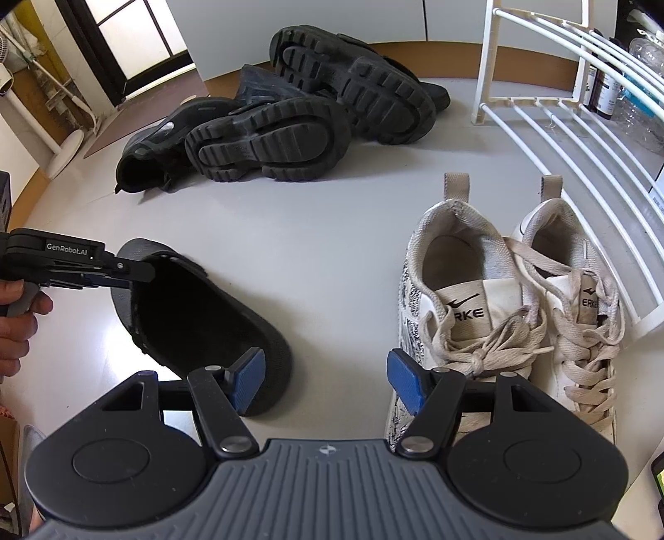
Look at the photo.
Query: How far does the surface at (147, 193) lie from the point of view of this shot?
Result: ~0.517 m.
Query: Which is nearer to us in this shot, the surface at (536, 354) or the surface at (186, 219)?
Result: The surface at (536, 354).
Query: Find the distance between the surface at (418, 269) and the camera.
Result: ~0.216 m.
Query: what depth is the surface at (290, 362) at
Result: ~0.291 m.
Query: Give me the depth of the surface at (289, 346).
Result: ~0.301 m.
Query: I'd like to know the distance between the surface at (481, 401) and the surface at (147, 193).
Result: ~0.630 m.
